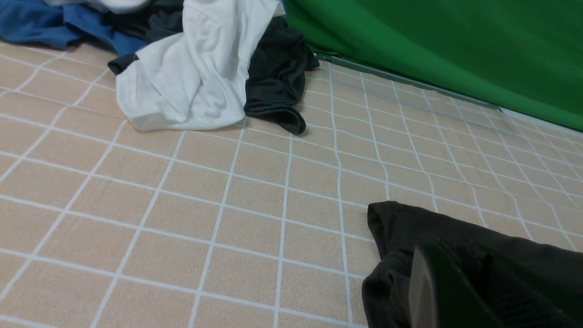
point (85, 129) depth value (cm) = 35.9
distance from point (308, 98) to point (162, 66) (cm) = 17.9
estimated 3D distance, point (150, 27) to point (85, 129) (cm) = 15.9
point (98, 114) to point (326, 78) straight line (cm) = 31.0
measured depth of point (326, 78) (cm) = 57.6
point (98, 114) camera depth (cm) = 37.7
